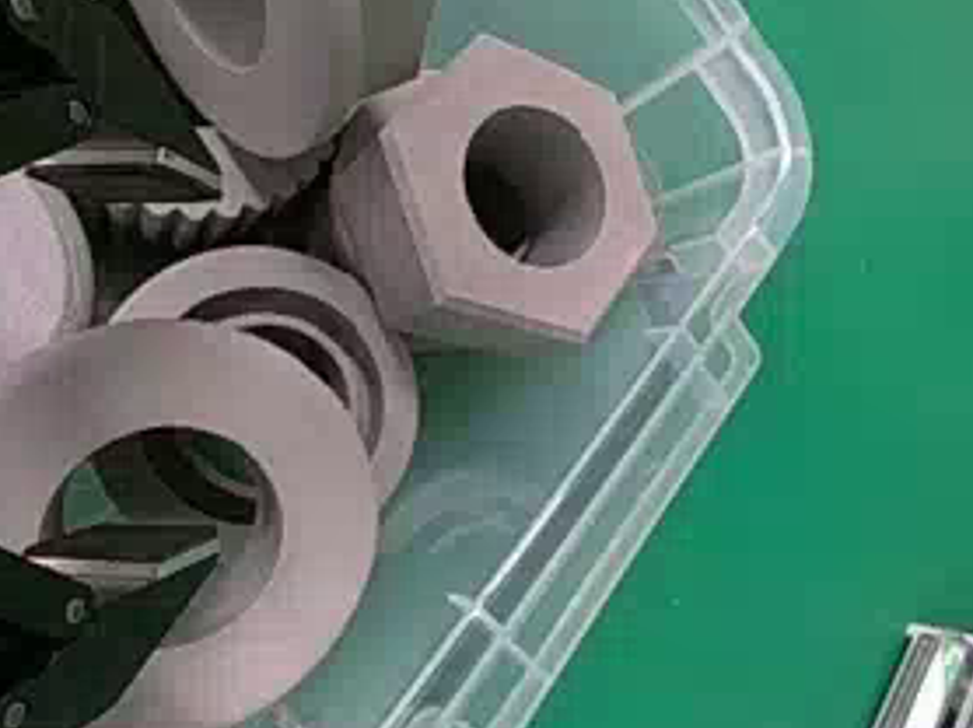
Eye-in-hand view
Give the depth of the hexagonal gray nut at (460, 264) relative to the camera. I'd estimate 8.5 in.
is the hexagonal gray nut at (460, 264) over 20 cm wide no
